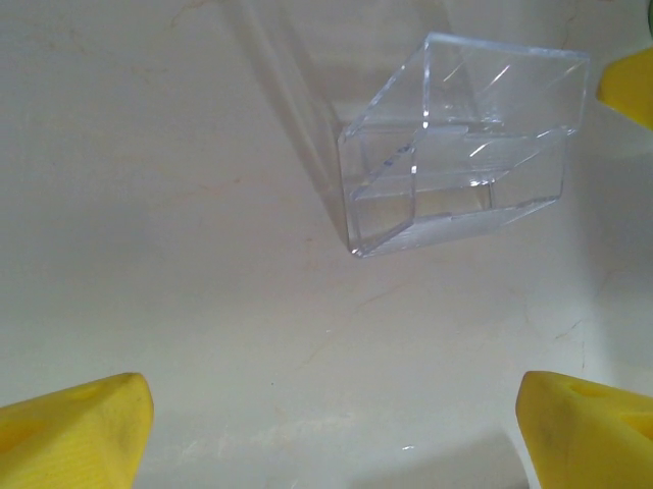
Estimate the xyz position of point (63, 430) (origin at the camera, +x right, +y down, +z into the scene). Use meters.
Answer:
(-0.044, 0.031, 0.067)

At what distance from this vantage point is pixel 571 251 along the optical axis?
0.290 metres

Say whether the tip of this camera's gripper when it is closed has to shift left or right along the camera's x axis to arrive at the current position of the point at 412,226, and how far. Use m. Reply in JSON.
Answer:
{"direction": "right", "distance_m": 0.041}

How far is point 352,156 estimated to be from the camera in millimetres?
196

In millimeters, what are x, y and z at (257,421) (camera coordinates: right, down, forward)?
(-31, 79, 177)

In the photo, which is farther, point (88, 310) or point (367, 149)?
point (367, 149)

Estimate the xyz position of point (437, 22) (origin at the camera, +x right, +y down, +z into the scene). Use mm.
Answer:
(61, -123, 221)

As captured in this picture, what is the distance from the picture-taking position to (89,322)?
144mm

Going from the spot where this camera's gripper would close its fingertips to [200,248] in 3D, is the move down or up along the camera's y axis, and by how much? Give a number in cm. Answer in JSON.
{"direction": "up", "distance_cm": 3.3}

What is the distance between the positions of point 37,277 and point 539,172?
0.927ft

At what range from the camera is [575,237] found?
0.291m

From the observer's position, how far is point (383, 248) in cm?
20.6

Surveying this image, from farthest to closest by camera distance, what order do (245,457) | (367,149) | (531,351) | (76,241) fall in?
(531,351), (367,149), (245,457), (76,241)

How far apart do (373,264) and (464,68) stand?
12.7 centimetres

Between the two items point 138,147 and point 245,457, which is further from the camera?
point 245,457

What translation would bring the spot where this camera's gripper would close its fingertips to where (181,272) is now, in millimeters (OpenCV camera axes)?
(-60, -23, 66)

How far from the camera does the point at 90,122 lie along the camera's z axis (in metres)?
0.143

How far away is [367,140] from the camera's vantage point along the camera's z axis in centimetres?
20.0

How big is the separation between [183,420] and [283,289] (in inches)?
2.63

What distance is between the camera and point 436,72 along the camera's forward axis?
0.726 feet

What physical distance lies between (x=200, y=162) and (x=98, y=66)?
0.157 ft

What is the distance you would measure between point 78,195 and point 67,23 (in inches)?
2.34

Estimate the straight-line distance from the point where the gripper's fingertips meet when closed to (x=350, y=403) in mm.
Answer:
117

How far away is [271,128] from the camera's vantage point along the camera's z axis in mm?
176

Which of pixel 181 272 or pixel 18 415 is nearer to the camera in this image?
pixel 18 415

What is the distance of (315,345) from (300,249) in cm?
4.7

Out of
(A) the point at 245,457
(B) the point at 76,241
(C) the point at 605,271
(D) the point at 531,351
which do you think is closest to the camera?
(B) the point at 76,241
